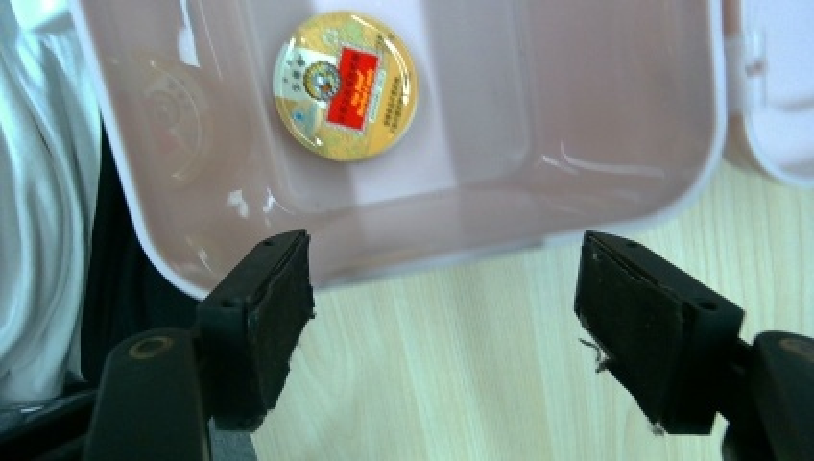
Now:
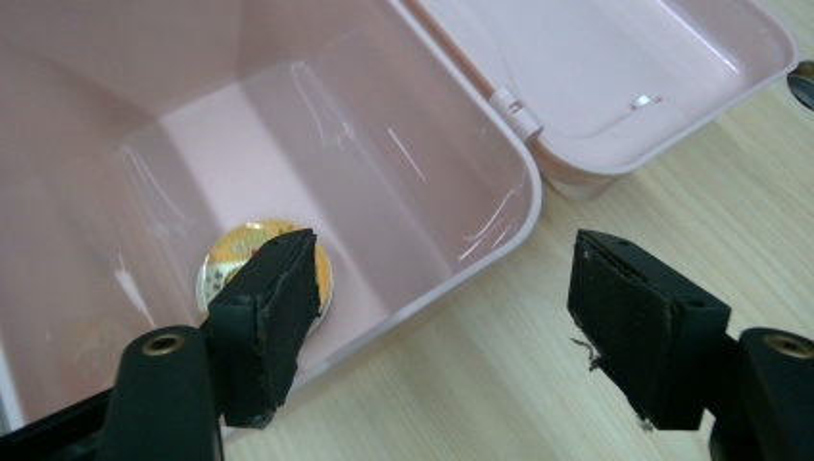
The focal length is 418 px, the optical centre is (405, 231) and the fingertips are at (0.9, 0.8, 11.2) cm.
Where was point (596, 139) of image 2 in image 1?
[795, 118]
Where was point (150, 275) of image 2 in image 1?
[226, 26]
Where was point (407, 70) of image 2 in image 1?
out of view
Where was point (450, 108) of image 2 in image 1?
[665, 16]
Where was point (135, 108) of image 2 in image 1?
out of view
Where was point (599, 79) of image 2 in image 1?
out of view
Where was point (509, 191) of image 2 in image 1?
[655, 168]
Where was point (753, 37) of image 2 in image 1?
out of view
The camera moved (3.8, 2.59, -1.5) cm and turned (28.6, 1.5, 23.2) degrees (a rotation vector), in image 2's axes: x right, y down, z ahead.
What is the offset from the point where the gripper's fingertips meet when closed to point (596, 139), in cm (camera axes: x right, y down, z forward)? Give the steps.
In image 1: (795, 118)
Lens distortion: small
With the camera's turn undone = (795, 118) rotated by (-28.6, -1.5, -23.2) degrees = (715, 197)
Shift in x = 715 - 596 = 119 px
Pixels from centre = 715 - 405 = 310 px
Depth = (focal length × move right - pixels from centre × move ahead) / shift = (418 × 3.8 - 310 × (-1.5)) / 119 = (1588.4 - (-465)) / 119 = 2053.4 / 119 = 17.3 cm
Right of the camera = (x - centre x) × depth / focal length = (596 - 405) × 17.3 / 418 = 7.9 cm
Down from the camera = (y - centre y) × depth / focal length = (139 - 231) × 17.3 / 418 = -3.8 cm
From the fingertips = (right, down, depth) - fingertips = (7.9, -3.8, 17.3) - (0.9, 0.8, 11.2) = (7.0, -4.6, 6.1) cm
Between the fingers? no
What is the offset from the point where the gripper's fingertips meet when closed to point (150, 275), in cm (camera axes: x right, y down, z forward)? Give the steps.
In image 1: (226, 26)
Lens distortion: small
With the camera's turn undone = (226, 26) rotated by (-28.6, -1.5, -23.2) degrees = (203, 325)
Shift in x = 203 - 150 = 53 px
Pixels from centre = 203 - 405 = -202 px
Depth = (focal length × move right - pixels from centre × move ahead) / shift = (418 × 3.8 - (-202) × (-1.5)) / 53 = (1588.4 - 303) / 53 = 1285.4 / 53 = 24.3 cm
Right of the camera = (x - centre x) × depth / focal length = (150 - 405) × 24.3 / 418 = -14.8 cm
Down from the camera = (y - centre y) × depth / focal length = (275 - 231) × 24.3 / 418 = 2.6 cm
From the fingertips = (right, down, depth) - fingertips = (-14.8, 2.6, 24.3) - (0.9, 0.8, 11.2) = (-15.7, 1.8, 13.1) cm
Between the fingers? no
